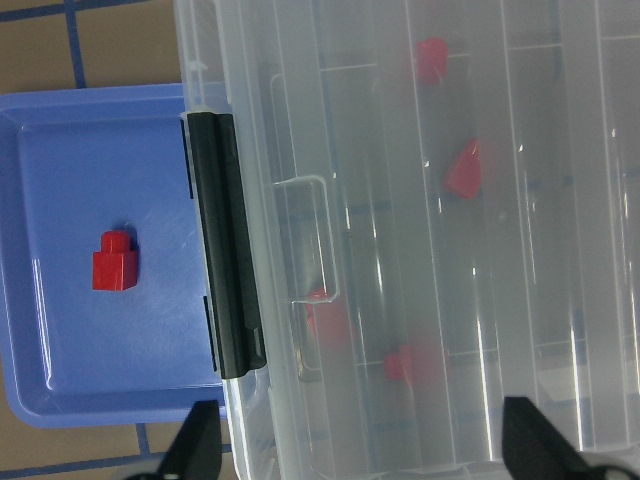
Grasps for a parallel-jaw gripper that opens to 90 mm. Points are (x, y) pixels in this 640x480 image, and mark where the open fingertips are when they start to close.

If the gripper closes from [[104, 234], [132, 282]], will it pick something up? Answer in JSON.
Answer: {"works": false, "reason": "finger_hits_object"}

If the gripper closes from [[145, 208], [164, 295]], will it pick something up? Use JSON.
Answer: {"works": false, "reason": "misses"}

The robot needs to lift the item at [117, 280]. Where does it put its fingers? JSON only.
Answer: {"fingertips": [[91, 257], [146, 259]]}

